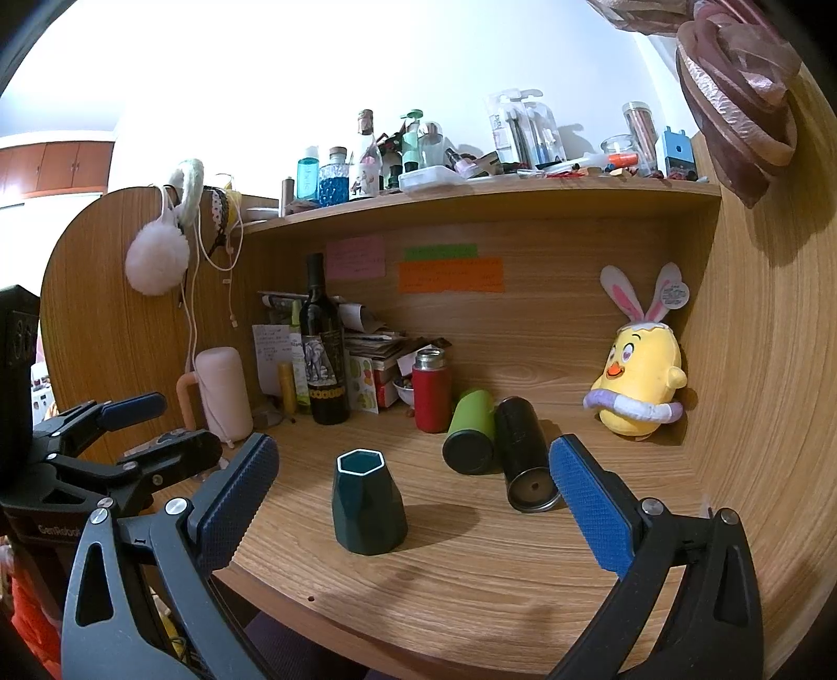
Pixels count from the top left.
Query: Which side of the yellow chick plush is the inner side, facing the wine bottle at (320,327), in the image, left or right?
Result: left
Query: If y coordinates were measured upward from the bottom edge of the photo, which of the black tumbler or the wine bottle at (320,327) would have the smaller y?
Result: the black tumbler
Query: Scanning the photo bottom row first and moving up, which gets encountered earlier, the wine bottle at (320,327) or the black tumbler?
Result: the black tumbler
